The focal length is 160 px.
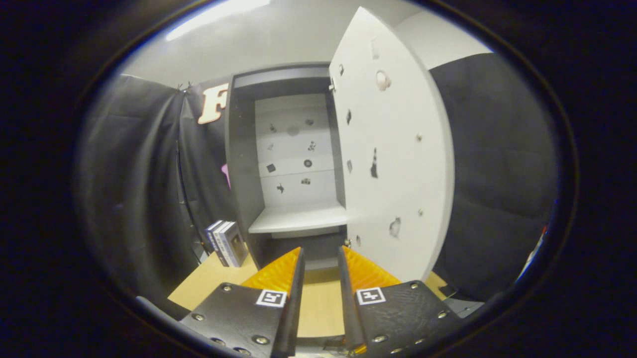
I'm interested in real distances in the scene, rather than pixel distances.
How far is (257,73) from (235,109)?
0.570 ft

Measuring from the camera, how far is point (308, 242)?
0.68m

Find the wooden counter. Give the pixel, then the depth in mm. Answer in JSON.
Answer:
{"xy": [319, 303], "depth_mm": 423}

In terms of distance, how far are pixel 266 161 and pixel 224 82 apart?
0.70 m

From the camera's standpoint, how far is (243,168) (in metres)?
0.50

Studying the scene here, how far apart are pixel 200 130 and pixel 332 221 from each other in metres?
0.94

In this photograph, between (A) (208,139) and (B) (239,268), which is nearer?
(B) (239,268)

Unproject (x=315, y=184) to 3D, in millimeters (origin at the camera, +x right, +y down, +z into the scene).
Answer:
(-30, -4, 746)

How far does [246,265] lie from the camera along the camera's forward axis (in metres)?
0.66

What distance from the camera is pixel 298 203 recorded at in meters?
0.74

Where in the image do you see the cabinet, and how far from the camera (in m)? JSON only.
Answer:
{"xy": [293, 164], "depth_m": 0.726}

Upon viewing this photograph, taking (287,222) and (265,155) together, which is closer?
(287,222)

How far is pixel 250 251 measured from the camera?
0.46 metres

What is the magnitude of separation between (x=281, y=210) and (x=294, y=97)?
0.61 metres

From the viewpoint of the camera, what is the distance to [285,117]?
69.4 centimetres

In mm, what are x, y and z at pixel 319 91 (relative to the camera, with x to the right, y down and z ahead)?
(-12, -500, 640)

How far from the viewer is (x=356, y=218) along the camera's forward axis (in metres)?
0.40

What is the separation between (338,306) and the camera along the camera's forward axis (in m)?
0.40

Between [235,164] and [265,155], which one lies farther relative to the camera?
[265,155]
